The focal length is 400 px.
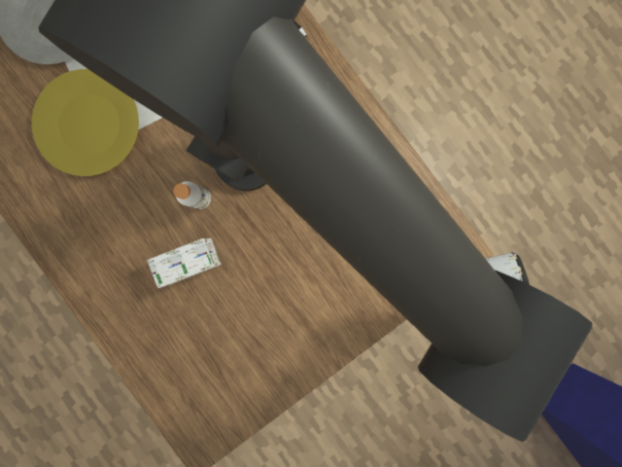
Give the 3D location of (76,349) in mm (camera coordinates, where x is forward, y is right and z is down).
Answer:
(1721, -1015, 502)

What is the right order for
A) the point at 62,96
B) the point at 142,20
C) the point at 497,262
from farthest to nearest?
the point at 62,96, the point at 497,262, the point at 142,20

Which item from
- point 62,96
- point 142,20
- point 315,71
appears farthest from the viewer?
point 62,96

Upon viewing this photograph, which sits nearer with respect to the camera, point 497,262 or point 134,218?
point 497,262

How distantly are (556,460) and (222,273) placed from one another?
1.720 metres

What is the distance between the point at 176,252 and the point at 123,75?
693 mm

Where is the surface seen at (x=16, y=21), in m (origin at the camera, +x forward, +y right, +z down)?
(0.915, -0.678, -0.486)

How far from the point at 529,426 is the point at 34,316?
6.461ft

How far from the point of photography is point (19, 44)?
908 mm

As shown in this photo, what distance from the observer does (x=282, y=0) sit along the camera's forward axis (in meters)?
0.220

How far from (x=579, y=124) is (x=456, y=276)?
184.9cm

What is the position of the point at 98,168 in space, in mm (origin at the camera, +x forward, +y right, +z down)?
(900, -480, -146)

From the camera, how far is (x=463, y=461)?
1.702m

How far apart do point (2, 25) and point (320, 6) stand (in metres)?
1.233

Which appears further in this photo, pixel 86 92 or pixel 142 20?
pixel 86 92

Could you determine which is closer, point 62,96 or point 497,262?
point 497,262

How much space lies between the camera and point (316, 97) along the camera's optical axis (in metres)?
0.233

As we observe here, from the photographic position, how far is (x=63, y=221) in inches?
36.06

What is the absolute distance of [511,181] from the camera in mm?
1721

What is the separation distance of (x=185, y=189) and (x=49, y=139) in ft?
1.285

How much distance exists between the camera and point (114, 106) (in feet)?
3.001

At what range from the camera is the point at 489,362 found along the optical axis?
334 mm

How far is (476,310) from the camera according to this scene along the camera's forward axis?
308mm
